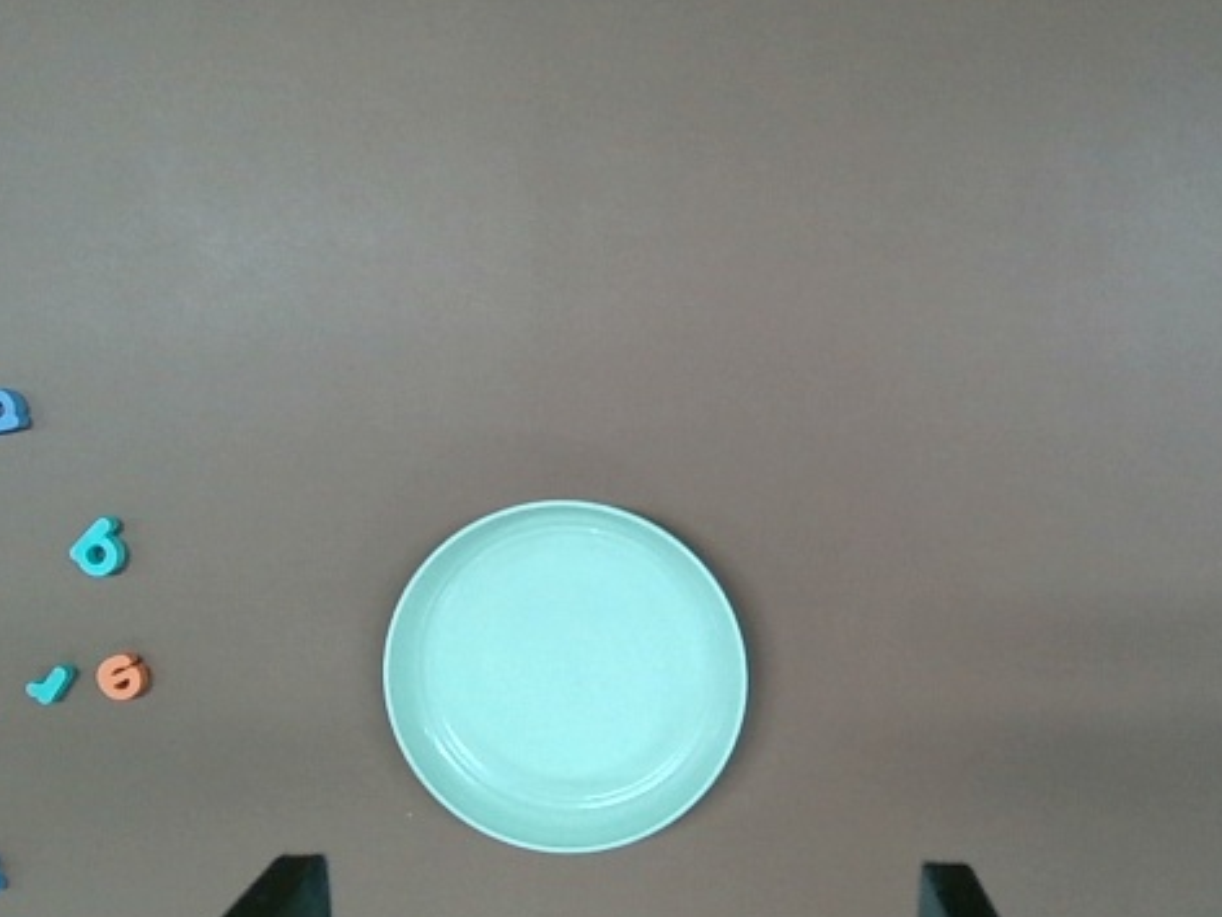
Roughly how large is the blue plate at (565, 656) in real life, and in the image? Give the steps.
True span ≈ 19.9 cm
Opposite edges: (384, 676), (746, 676)
Span in the image = 746 − 384 = 362 px
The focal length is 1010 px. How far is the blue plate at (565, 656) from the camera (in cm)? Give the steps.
Distance = focal length × true span / span in the image = 1010 × 19.9 / 362 = 55.5 cm
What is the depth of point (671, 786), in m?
0.562
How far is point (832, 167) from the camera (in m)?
0.529
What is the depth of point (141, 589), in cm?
57.2
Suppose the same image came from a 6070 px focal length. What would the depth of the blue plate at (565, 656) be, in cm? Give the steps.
Distance = focal length × true span / span in the image = 6070 × 19.9 / 362 = 333.7 cm
